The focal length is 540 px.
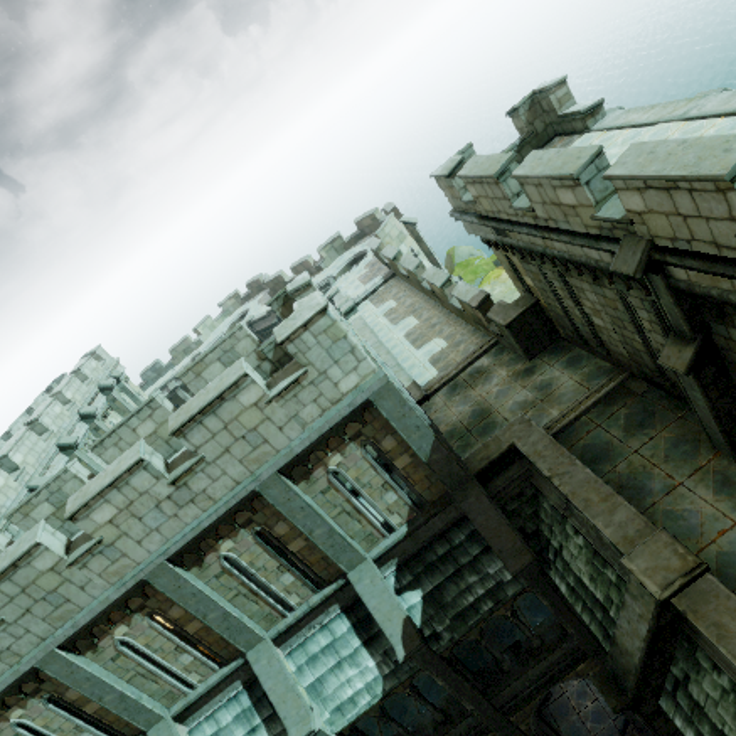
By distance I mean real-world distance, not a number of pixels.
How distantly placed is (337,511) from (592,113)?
11677mm

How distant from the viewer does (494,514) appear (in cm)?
1257

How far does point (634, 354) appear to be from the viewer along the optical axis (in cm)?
1221

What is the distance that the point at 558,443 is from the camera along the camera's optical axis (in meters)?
12.1

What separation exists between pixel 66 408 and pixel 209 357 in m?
15.4

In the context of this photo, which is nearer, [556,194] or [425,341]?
[556,194]

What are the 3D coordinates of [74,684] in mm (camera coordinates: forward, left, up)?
(12460, 6755, -7301)

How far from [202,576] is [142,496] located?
2.64 m

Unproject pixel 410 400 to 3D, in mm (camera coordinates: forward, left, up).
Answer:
(12494, -976, -746)

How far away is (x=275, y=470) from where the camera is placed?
1173cm

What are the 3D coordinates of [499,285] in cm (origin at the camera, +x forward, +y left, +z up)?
(4336, -1058, 664)

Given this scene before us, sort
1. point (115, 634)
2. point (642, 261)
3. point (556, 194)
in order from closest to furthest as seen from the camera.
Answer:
point (642, 261) < point (556, 194) < point (115, 634)

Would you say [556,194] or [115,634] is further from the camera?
[115,634]

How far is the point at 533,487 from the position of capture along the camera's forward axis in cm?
1304

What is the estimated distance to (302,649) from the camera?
44.3 ft

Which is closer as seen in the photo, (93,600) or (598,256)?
(598,256)

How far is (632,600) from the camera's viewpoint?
8848 mm

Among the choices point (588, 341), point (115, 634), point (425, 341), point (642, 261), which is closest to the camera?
point (642, 261)

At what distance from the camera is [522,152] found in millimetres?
15062

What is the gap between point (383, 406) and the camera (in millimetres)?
11766

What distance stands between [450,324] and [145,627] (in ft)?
49.1

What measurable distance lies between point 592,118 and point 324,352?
9.19 metres

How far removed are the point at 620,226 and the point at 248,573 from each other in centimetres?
1097
